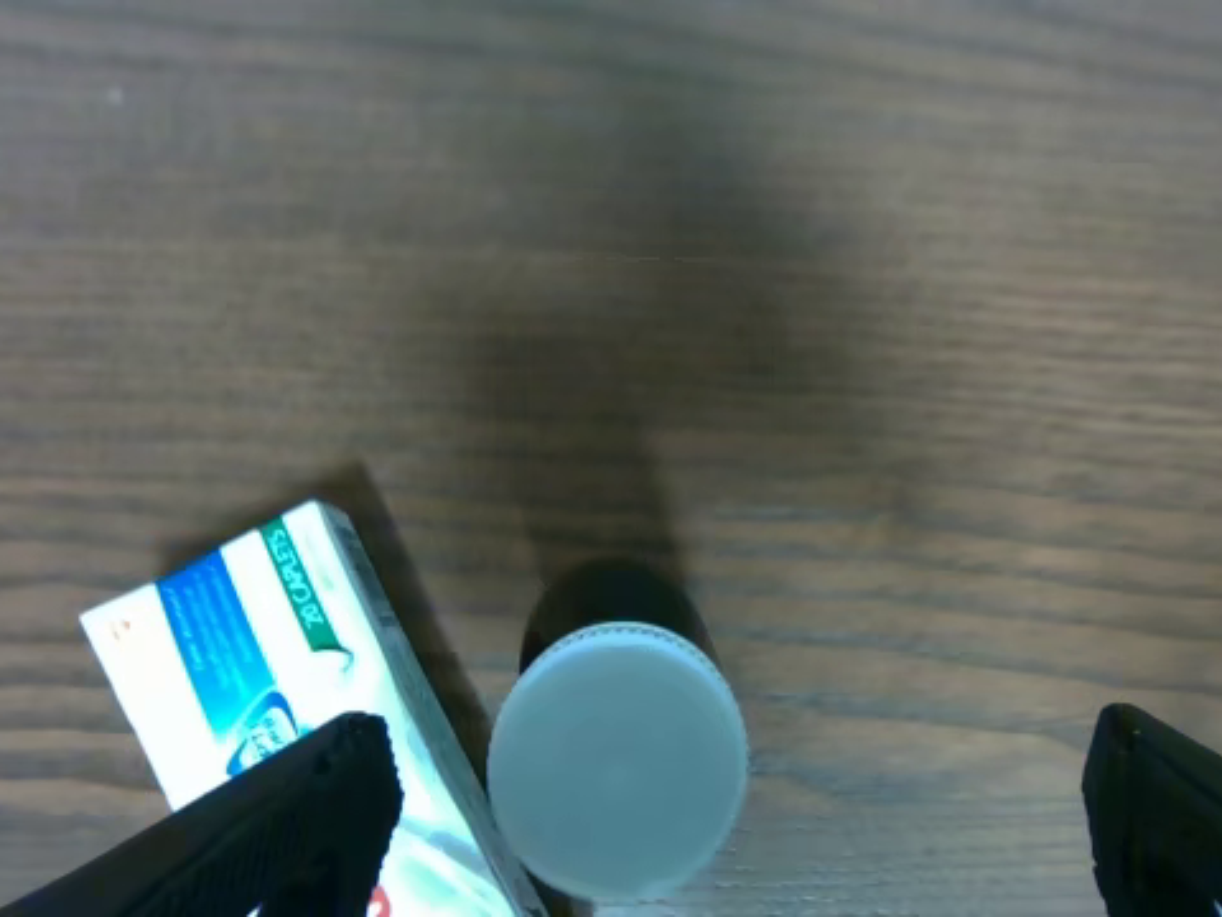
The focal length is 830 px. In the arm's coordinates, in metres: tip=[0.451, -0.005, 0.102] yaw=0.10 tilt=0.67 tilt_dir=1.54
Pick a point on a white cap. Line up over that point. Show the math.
White cap: pixel (617, 742)
Where the gripper would land: (714, 753)
Error right in the picture ≈ -0.011 m
Error up in the picture ≈ 0.001 m
Picture right, in the arm's axes = (cos(yaw), sin(yaw)) = (cos(0.10), sin(0.10)) = (0.995, 0.100)
Picture up, in the arm's axes = (-sin(yaw), cos(yaw)) = (-0.100, 0.995)
Move = error right · picture right + error up · picture up = -0.011 · (0.995, 0.100) + 0.001 · (-0.100, 0.995) = (-0.011, 0.000) m
New position = tip + move = (0.451, -0.005) + (-0.011, 0.000) = (0.440, -0.005) m
Length of the move = √((-0.011)² + 0.000²) = 0.011 m
Lined up to begin with (within 0.02 m)? 0.011 < 0.02, so yes
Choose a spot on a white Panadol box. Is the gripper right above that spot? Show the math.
White Panadol box: pixel (253, 648)
Where the gripper would land: (714, 753)
Error right in the picture ≈ -0.086 m
Error up in the picture ≈ 0.010 m
Picture right, in the arm's axes = (cos(yaw), sin(yaw)) = (cos(0.10), sin(0.10)) = (0.995, 0.100)
Picture up, in the arm's axes = (-sin(yaw), cos(yaw)) = (-0.100, 0.995)
Move = error right · picture right + error up · picture up = -0.086 · (0.995, 0.100) + 0.010 · (-0.100, 0.995) = (-0.087, 0.001) m
New position = tip + move = (0.451, -0.005) + (-0.087, 0.001) = (0.364, -0.004) m
Length of the move = √((-0.087)² + 0.001²) = 0.087 m
Lined up (within 0.02 m)? 0.087 ≥ 0.02, so no
